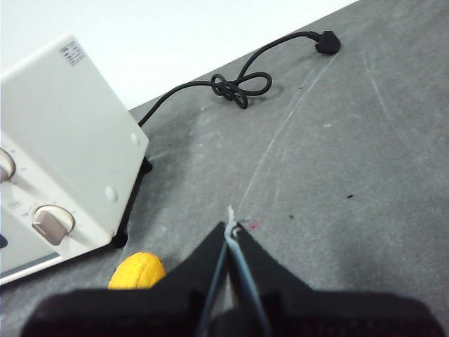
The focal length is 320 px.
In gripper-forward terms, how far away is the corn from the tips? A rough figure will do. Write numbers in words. ten centimetres
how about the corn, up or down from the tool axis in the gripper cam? down
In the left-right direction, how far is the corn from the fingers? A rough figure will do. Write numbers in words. left seven centimetres
